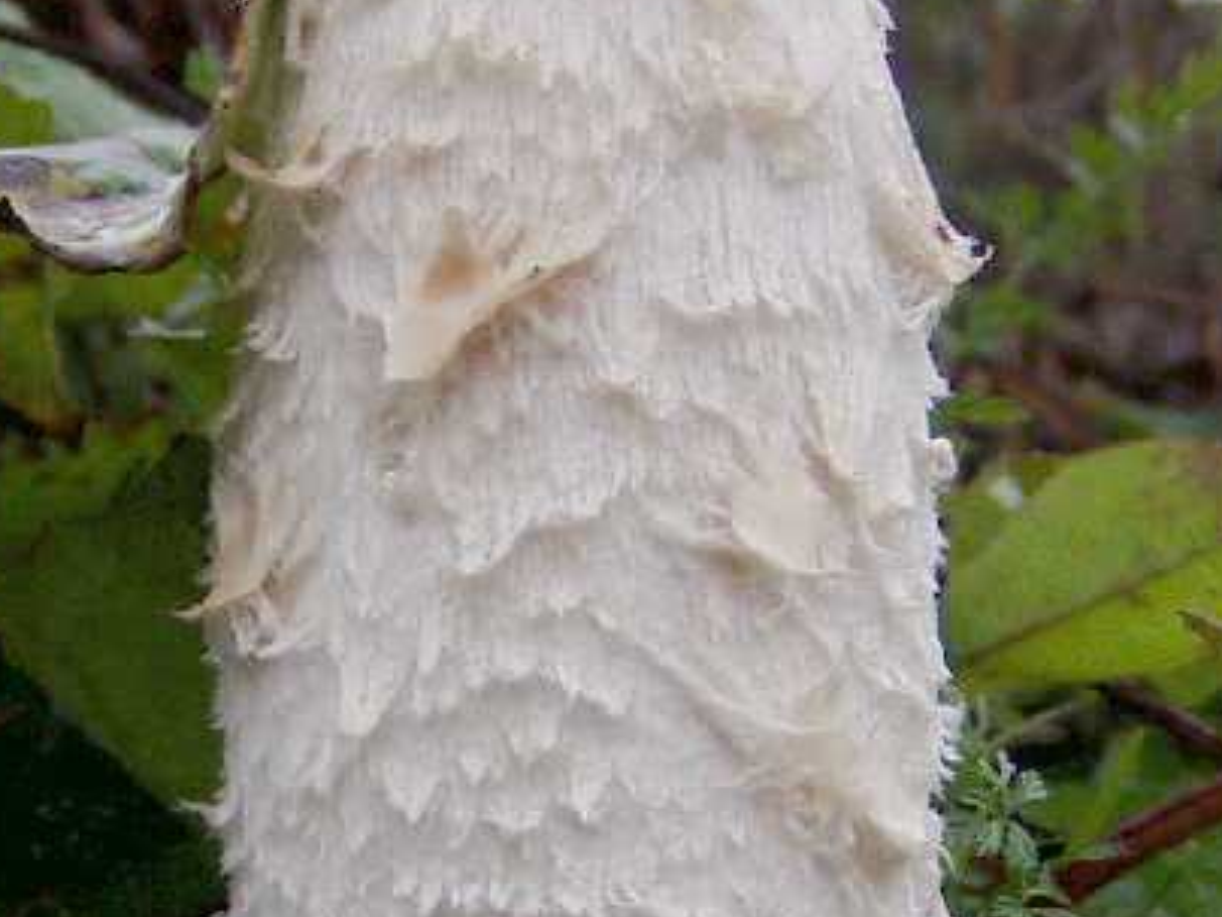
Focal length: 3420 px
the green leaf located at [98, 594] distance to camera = 11.3 inches
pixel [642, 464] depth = 8.9 inches
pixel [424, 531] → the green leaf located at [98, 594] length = 2.6 inches
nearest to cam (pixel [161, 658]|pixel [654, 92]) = pixel [654, 92]
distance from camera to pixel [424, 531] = 8.9 inches
